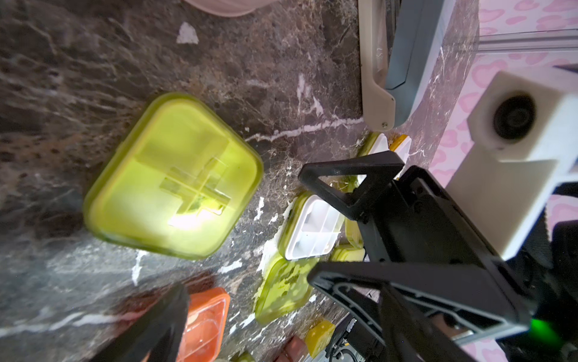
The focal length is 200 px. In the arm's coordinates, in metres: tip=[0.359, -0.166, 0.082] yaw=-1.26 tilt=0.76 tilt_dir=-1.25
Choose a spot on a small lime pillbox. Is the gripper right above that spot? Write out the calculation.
Small lime pillbox: pixel (175, 179)
Where the gripper would land: (227, 238)
Gap right in the image ≈ -0.021 m
Gap up in the image ≈ 0.046 m
Image right, in the arm's axes = (cos(yaw), sin(yaw)) = (cos(-1.26), sin(-1.26)) = (0.306, -0.952)
Image up, in the arm's axes = (-sin(yaw), cos(yaw)) = (0.952, 0.306)
Move = gap right × image right + gap up × image up = -0.021 × (0.306, -0.952) + 0.046 × (0.952, 0.306) = (0.037, 0.034) m
Goal = tip + move = (0.359, -0.166) + (0.037, 0.034) = (0.396, -0.132) m
Distance to move = √(0.037² + 0.034²) = 0.050 m
Lined up (within 0.02 m)? 0.050 ≥ 0.02, so no
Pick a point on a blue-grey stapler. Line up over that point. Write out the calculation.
Blue-grey stapler: pixel (403, 56)
Where the gripper would land: (227, 238)
Gap right in the image ≈ 0.167 m
Gap up in the image ≈ 0.099 m
Image right, in the arm's axes = (cos(yaw), sin(yaw)) = (cos(-1.26), sin(-1.26)) = (0.306, -0.952)
Image up, in the arm's axes = (-sin(yaw), cos(yaw)) = (0.952, 0.306)
Move = gap right × image right + gap up × image up = 0.167 × (0.306, -0.952) + 0.099 × (0.952, 0.306) = (0.145, -0.129) m
Goal = tip + move = (0.359, -0.166) + (0.145, -0.129) = (0.504, -0.295) m
Distance to move = √(0.145² + (-0.129)²) = 0.194 m
Lined up to begin with (within 0.02 m)? 0.194 ≥ 0.02, so no
